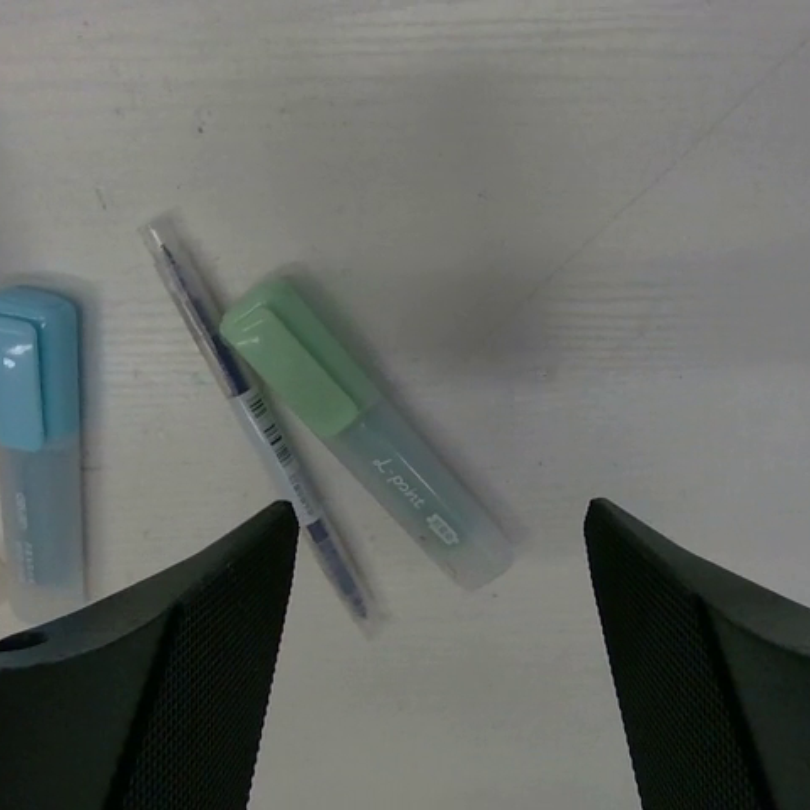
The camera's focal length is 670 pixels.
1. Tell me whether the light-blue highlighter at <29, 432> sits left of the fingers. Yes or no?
Yes.
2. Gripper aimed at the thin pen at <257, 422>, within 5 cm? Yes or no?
No.
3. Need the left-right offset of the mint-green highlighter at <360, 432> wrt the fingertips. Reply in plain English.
Roughly 2.6 cm to the left.
